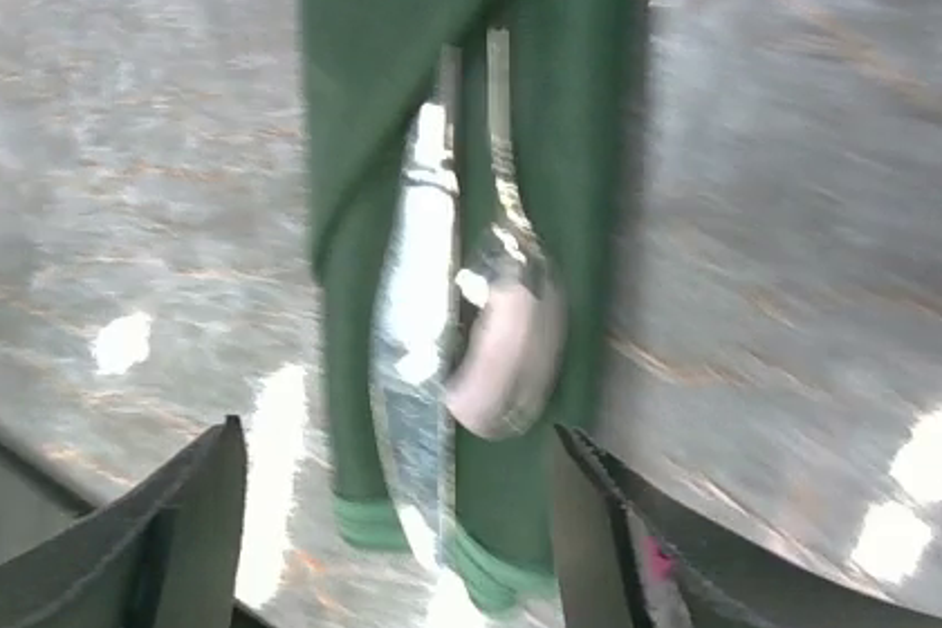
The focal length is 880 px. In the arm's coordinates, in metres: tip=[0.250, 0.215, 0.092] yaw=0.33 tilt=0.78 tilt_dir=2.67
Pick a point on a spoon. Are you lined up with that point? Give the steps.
Spoon: at (496, 393)
Going straight down, the gripper lands at: (548, 341)
Offset right in the image ≈ -0.010 m
Offset up in the image ≈ -0.014 m
Image right, in the arm's axes = (cos(yaw), sin(yaw)) = (cos(0.33), sin(0.33)) = (0.946, 0.324)
Image up, in the arm's axes = (-sin(yaw), cos(yaw)) = (-0.324, 0.946)
Move = offset right * image right + offset up * image up = -0.010 * (0.946, 0.324) + (-0.014) * (-0.324, 0.946) = (-0.005, -0.016) m
Target = tip + move = (0.250, 0.215) + (-0.005, -0.016) = (0.245, 0.199) m
Length of the move = sqrt((-0.005)^2 + (-0.016)^2) = 0.017 m
Lined up (within 0.02 m)? 0.017 < 0.02, so yes
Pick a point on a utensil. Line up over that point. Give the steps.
Utensil: at (418, 303)
Going straight down, the gripper lands at: (548, 341)
Offset right in the image ≈ -0.038 m
Offset up in the image ≈ 0.001 m
Image right, in the arm's axes = (cos(yaw), sin(yaw)) = (cos(0.33), sin(0.33)) = (0.946, 0.324)
Image up, in the arm's axes = (-sin(yaw), cos(yaw)) = (-0.324, 0.946)
Move = offset right * image right + offset up * image up = -0.038 * (0.946, 0.324) + 0.001 * (-0.324, 0.946) = (-0.036, -0.011) m
Target = tip + move = (0.250, 0.215) + (-0.036, -0.011) = (0.214, 0.204) m
Length of the move = sqrt((-0.036)^2 + (-0.011)^2) = 0.038 m
Lined up before moving (within 0.02 m)? 0.038 >= 0.02, so no
